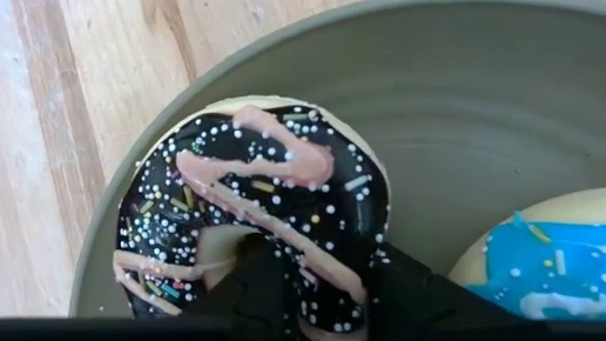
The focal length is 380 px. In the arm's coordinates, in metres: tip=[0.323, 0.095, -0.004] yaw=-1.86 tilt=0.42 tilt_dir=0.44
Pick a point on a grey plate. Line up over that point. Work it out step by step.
Grey plate: at (469, 91)
Spot straight below the gripper: (319, 239)
Offset right in the picture ~ 0.038 m
Offset up in the picture ~ 0.040 m
Picture right, in the arm's axes = (cos(yaw), sin(yaw)) = (cos(-1.86), sin(-1.86)) = (-0.285, -0.958)
Picture up, in the arm's axes = (-sin(yaw), cos(yaw)) = (0.958, -0.285)
Move = offset right * picture right + offset up * picture up = 0.038 * (-0.285, -0.958) + 0.040 * (0.958, -0.285) = (0.027, -0.048) m
New position = tip + move = (0.323, 0.095) + (0.027, -0.048) = (0.350, 0.047) m
Length of the move = sqrt(0.027**2 + (-0.048)**2) = 0.055 m
Lined up already (within 0.02 m)? 0.055 >= 0.02, so no
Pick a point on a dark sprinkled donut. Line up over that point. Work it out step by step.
Dark sprinkled donut: at (256, 196)
Spot straight below the gripper: (319, 239)
Offset right in the picture ~ -0.007 m
Offset up in the picture ~ 0.014 m
Picture right, in the arm's axes = (cos(yaw), sin(yaw)) = (cos(-1.86), sin(-1.86)) = (-0.285, -0.958)
Picture up, in the arm's axes = (-sin(yaw), cos(yaw)) = (0.958, -0.285)
Move = offset right * picture right + offset up * picture up = -0.007 * (-0.285, -0.958) + 0.014 * (0.958, -0.285) = (0.015, 0.003) m
New position = tip + move = (0.323, 0.095) + (0.015, 0.003) = (0.338, 0.098) m
Length of the move = sqrt(0.015**2 + 0.003**2) = 0.015 m
Lined up already (within 0.02 m)? 0.015 < 0.02, so yes
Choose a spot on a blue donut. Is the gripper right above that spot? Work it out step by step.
Blue donut: at (563, 254)
Spot straight below the gripper: (319, 239)
Offset right in the picture ~ 0.050 m
Offset up in the picture ~ 0.006 m (as if seen from straight overhead; perspective puts the point's pixel below the landing spot)
Picture right, in the arm's axes = (cos(yaw), sin(yaw)) = (cos(-1.86), sin(-1.86)) = (-0.285, -0.958)
Picture up, in the arm's axes = (-sin(yaw), cos(yaw)) = (0.958, -0.285)
Move = offset right * picture right + offset up * picture up = 0.050 * (-0.285, -0.958) + 0.006 * (0.958, -0.285) = (-0.009, -0.050) m
New position = tip + move = (0.323, 0.095) + (-0.009, -0.050) = (0.314, 0.045) m
Length of the move = sqrt((-0.009)**2 + (-0.050)**2) = 0.051 m
Lined up (within 0.02 m)? 0.051 >= 0.02, so no
